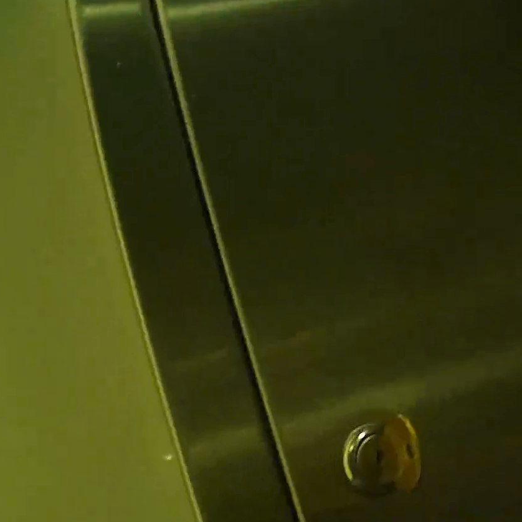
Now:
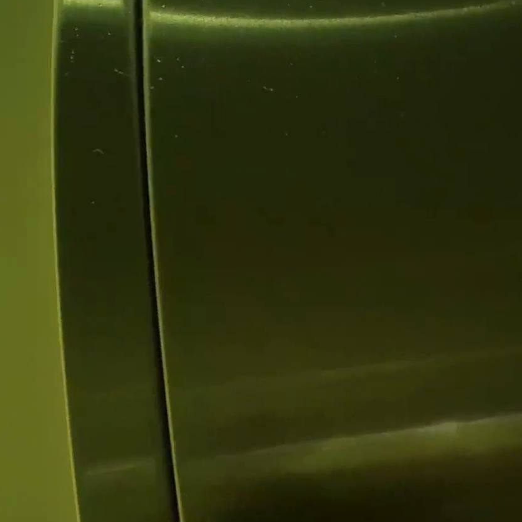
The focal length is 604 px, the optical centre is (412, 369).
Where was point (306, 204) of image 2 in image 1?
[307, 65]
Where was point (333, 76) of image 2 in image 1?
out of view
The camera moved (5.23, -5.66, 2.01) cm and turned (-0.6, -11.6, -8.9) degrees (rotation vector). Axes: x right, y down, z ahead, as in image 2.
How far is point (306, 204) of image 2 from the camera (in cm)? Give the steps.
Match in image 1: (307, 65)
Lens distortion: too large to triangulate
Estimated depth: about 17.7 cm
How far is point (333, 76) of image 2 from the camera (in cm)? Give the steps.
Match in image 1: out of view, so can't triangulate
Estimated depth: about 18.3 cm
